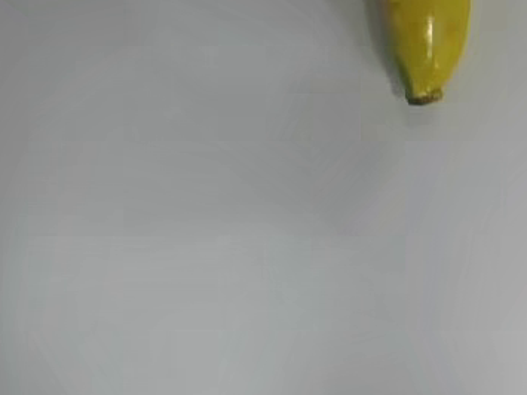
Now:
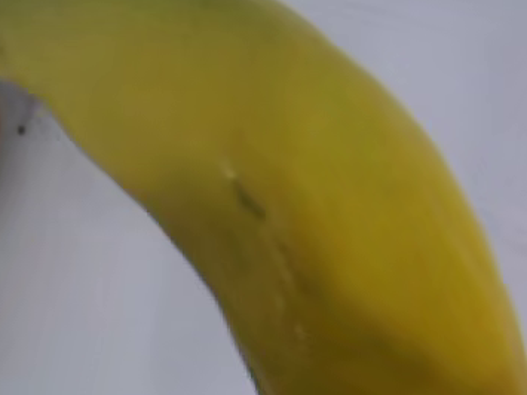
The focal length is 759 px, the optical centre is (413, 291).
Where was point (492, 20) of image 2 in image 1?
out of view
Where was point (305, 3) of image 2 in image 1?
out of view
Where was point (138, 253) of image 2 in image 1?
out of view
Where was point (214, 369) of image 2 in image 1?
out of view
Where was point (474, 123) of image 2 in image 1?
out of view
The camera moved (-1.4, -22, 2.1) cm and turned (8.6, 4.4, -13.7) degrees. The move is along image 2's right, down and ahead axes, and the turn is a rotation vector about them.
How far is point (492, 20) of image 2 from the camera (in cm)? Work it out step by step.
Match in image 1: out of view, so can't triangulate
Depth ≈ 32.6 cm
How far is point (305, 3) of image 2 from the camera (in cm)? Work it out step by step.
Match in image 1: out of view, so can't triangulate
Depth ≈ 31.9 cm
